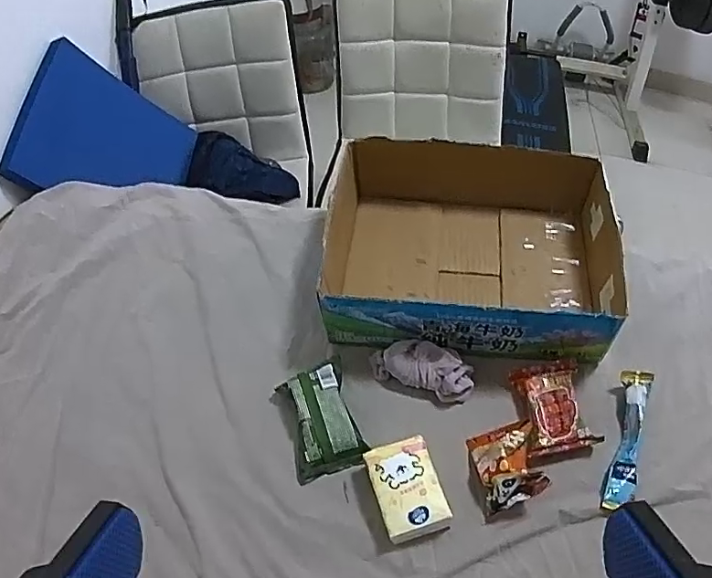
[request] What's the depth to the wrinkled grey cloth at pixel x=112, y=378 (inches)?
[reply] 23.6
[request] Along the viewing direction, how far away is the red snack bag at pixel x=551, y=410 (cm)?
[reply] 55.3
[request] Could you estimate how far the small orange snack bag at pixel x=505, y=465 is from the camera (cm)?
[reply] 52.0
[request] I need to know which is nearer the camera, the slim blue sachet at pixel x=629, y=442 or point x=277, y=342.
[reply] slim blue sachet at pixel x=629, y=442
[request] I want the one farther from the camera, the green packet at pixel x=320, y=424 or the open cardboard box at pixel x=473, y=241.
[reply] open cardboard box
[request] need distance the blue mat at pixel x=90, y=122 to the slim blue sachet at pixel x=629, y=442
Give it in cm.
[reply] 99.5
